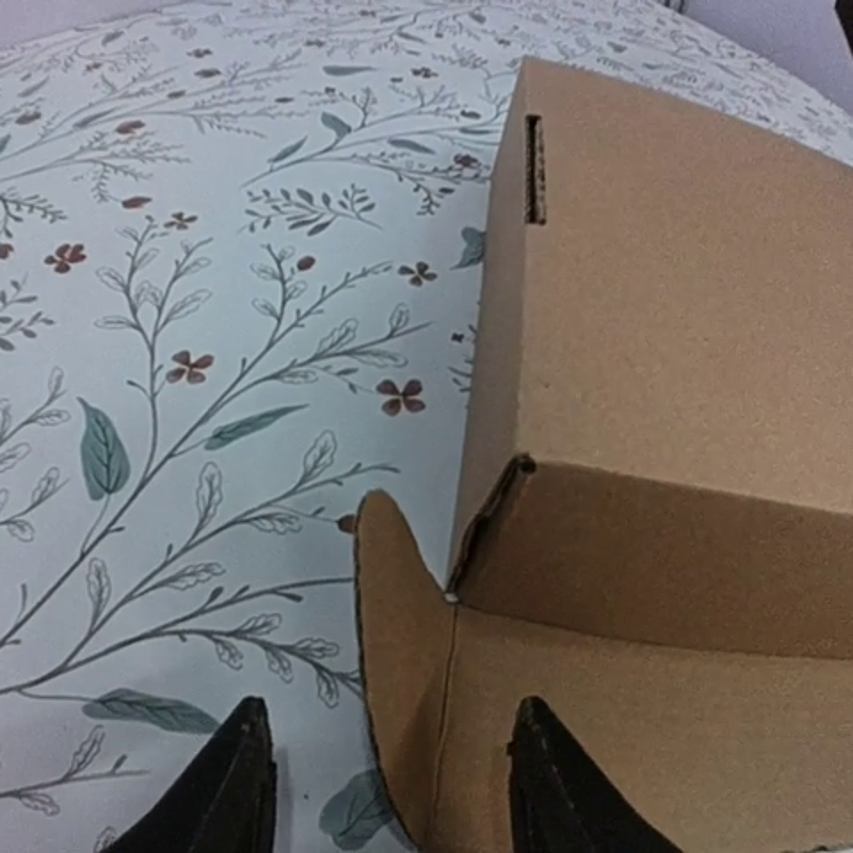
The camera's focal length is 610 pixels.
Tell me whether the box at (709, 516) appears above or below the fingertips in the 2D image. above
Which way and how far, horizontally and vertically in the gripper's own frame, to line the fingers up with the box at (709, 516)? 5.3 cm to the right, then 3.3 cm up
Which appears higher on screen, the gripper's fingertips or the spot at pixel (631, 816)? the gripper's fingertips
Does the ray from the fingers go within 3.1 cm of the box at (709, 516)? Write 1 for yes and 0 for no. 0
